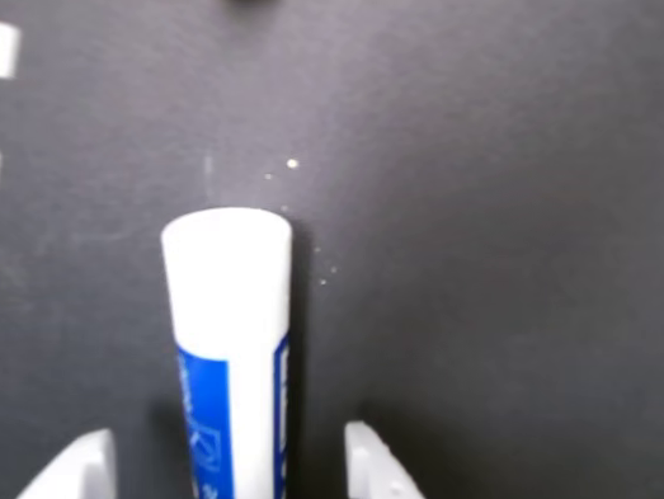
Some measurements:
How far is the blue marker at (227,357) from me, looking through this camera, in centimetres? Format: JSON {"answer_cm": 6.4}
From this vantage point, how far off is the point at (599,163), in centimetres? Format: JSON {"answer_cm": 6.7}
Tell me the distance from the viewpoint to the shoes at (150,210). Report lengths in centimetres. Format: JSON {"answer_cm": null}
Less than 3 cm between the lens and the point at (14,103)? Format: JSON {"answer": false}
